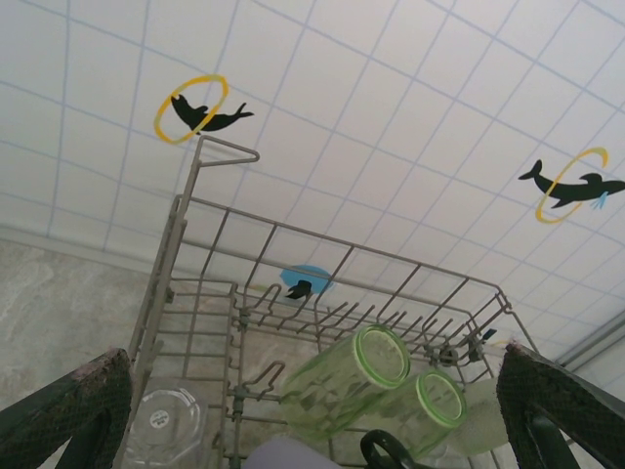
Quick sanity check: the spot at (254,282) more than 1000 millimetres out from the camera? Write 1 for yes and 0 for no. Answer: 0
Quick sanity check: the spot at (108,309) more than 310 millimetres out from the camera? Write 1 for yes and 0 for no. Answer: 1
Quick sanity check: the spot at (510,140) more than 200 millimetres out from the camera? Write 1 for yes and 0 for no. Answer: 1
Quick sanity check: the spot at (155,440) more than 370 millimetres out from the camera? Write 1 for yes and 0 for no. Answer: 0
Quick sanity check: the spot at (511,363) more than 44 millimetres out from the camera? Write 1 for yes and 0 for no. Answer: 1
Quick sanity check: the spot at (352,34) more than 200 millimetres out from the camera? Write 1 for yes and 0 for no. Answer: 1
